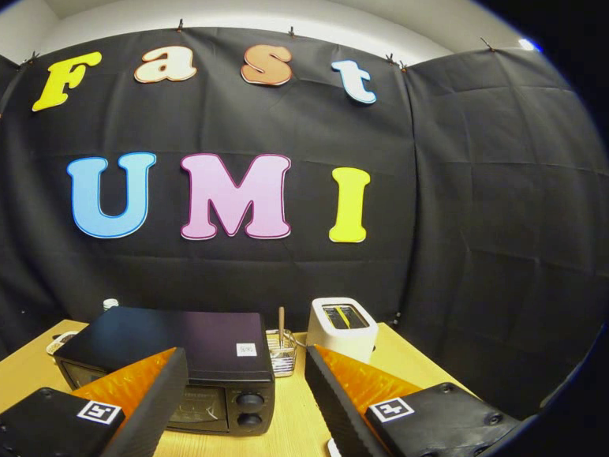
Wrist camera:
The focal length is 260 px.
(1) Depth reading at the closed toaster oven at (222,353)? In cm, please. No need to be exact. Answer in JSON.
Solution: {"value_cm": 31}
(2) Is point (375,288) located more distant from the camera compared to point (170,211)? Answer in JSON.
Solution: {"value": true}
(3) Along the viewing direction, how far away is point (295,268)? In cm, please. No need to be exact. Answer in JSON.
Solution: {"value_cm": 87}
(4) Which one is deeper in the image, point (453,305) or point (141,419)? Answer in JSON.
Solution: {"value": "point (453,305)"}
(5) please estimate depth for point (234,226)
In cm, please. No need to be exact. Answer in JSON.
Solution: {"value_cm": 80}
